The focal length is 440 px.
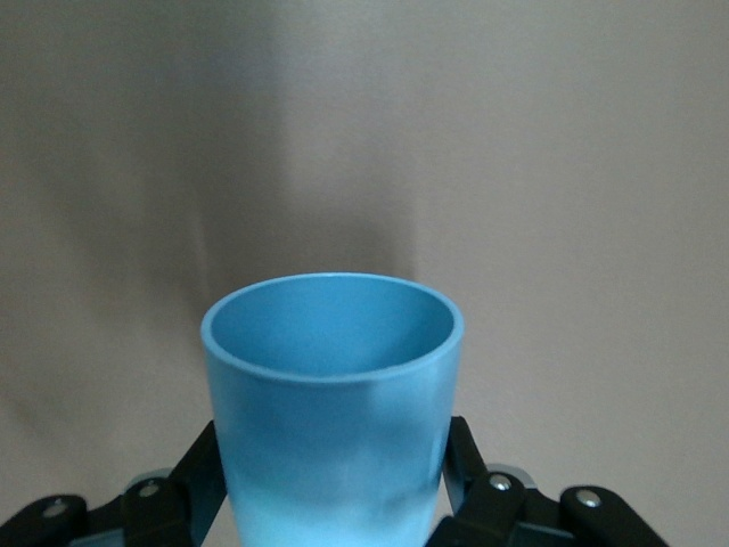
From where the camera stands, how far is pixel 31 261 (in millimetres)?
180

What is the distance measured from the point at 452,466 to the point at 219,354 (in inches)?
3.16

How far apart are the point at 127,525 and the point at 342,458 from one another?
0.163 ft

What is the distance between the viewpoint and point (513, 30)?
19.4 cm

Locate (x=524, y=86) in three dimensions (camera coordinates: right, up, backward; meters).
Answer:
(0.071, 0.086, -0.199)

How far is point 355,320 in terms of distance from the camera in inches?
6.61

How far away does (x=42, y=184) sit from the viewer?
0.178 meters

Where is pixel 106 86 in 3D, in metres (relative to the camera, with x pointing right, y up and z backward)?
(-0.106, 0.077, -0.178)

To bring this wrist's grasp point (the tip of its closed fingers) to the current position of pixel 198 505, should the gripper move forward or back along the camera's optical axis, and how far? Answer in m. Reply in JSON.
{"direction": "back", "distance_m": 0.039}

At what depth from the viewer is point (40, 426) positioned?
188 mm

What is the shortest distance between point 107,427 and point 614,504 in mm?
194

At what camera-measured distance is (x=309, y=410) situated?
0.103 metres

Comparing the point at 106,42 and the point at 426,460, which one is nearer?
the point at 426,460

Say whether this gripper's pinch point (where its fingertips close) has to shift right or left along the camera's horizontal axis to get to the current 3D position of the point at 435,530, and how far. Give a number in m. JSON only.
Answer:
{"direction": "right", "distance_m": 0.024}

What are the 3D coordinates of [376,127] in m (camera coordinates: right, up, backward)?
(0.004, 0.064, -0.189)

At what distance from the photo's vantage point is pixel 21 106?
17.4 cm

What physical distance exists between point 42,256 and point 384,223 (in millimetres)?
143

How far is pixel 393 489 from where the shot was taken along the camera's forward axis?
0.383 feet

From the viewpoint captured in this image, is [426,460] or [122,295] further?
[122,295]

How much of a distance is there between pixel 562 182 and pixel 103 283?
0.689ft

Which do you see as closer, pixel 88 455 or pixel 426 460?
pixel 426 460

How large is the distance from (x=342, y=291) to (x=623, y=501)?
0.341ft

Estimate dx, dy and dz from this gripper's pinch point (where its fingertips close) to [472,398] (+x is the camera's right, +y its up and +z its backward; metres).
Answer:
(0.060, 0.002, -0.044)

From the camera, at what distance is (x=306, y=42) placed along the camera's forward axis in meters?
0.186

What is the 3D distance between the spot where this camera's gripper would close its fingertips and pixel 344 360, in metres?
0.028
